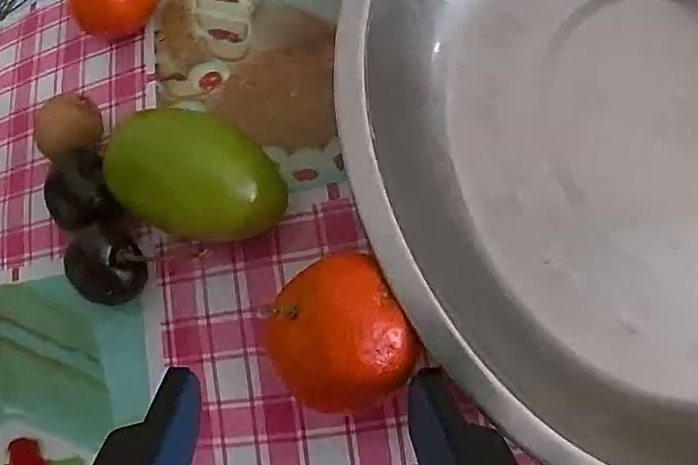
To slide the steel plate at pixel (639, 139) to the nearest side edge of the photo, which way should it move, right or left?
right

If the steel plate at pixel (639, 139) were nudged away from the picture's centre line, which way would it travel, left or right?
right

